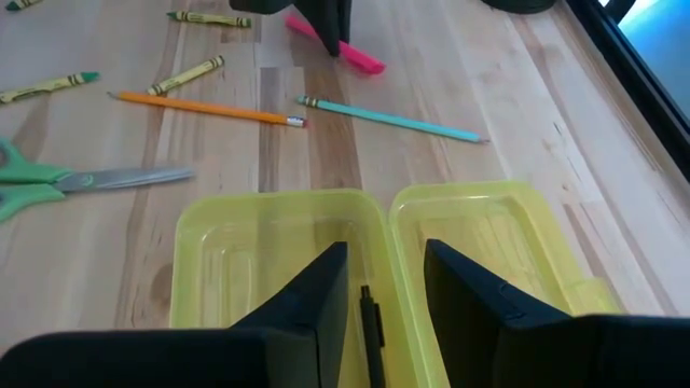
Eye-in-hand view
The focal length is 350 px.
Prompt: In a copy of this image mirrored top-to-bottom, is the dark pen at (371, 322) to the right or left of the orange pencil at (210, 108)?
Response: right

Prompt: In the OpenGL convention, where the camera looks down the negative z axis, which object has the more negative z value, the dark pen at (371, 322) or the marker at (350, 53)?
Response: the marker

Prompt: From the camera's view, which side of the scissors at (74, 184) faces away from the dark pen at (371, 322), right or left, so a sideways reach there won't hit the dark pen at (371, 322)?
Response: left

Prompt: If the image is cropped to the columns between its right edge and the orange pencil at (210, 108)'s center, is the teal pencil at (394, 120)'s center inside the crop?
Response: yes

